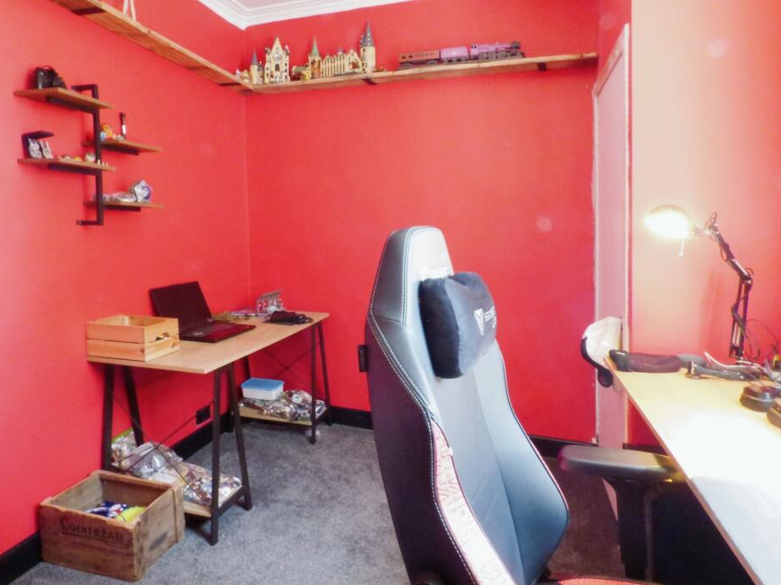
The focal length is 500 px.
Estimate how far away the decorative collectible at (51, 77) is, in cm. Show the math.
Endpoints: (32, 82), (65, 82)
Real size: about 12.7 cm
Apparent size = 65 - 32 = 33 px
Depth = focal length * real size / apparent size = 500 * 12.7 / 33 = 192.4 cm
